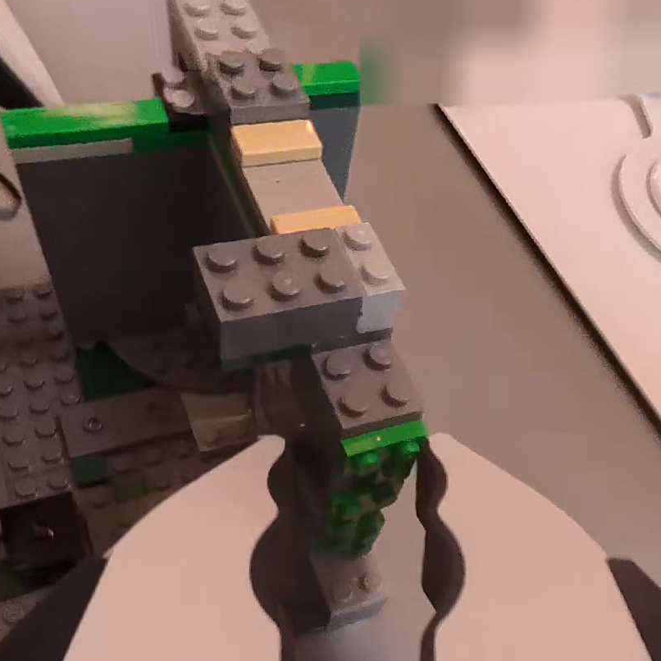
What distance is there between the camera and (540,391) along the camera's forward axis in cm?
21.5

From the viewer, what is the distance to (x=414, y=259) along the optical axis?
0.805ft

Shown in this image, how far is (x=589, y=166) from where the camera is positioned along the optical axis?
0.942ft

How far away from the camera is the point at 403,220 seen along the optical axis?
0.258m

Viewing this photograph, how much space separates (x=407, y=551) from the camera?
173mm

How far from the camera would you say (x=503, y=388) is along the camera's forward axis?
0.704 ft

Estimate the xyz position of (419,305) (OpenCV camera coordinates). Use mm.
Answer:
(31, -5, 232)

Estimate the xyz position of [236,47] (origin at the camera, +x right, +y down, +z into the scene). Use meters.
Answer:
(-0.019, -0.055, 0.156)

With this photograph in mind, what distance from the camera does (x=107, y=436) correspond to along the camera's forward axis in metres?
0.175

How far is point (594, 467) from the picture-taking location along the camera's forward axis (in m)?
0.199

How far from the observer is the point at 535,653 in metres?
0.071
